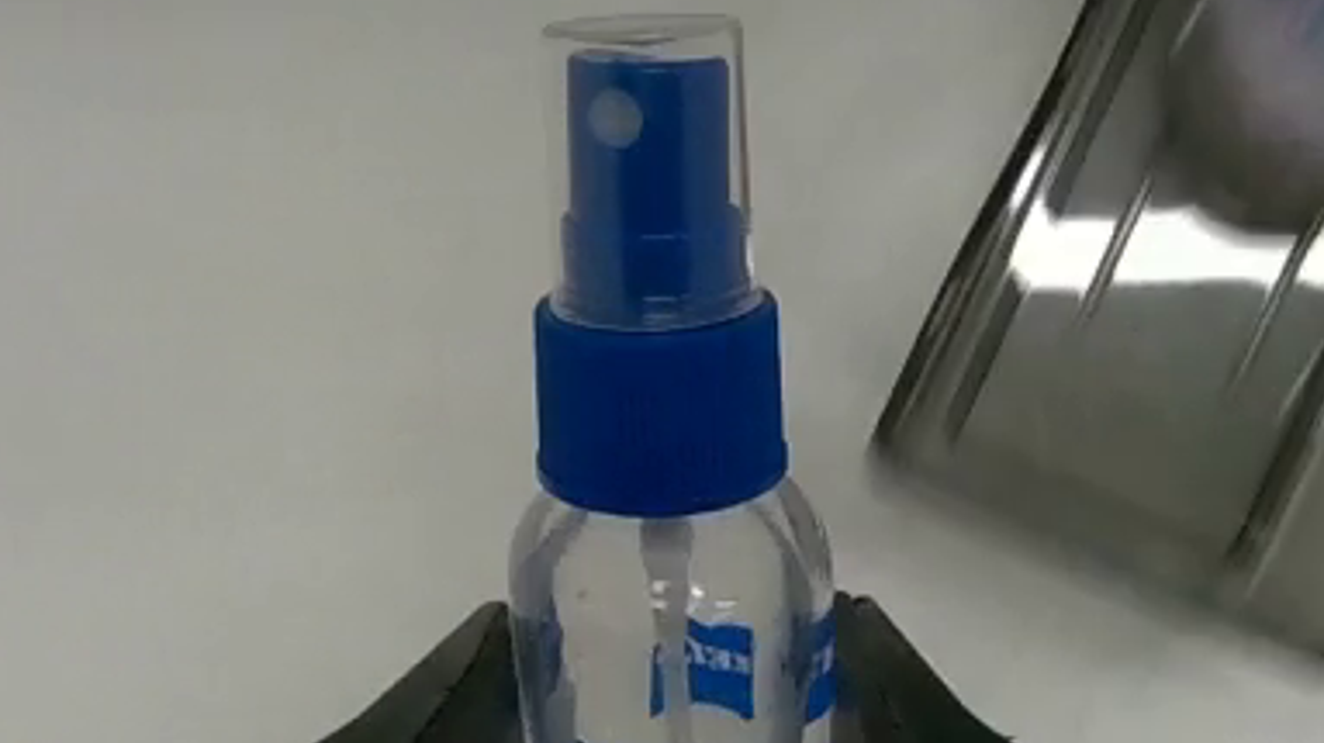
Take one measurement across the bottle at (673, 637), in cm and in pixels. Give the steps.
Actual size ≈ 3.1 cm
Opposite edges: (516, 637), (831, 637)
Size in pixels = 831 − 516 = 315 px
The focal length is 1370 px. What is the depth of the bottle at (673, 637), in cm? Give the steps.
Distance = focal length × actual size ÷ size in pixels = 1370 × 3.1 ÷ 315 = 13.5 cm
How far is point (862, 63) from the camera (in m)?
0.29
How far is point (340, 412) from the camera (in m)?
0.31
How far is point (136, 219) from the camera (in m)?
0.32
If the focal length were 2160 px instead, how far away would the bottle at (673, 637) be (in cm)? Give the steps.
Distance = focal length × actual size ÷ size in pixels = 2160 × 3.1 ÷ 315 = 21.3 cm
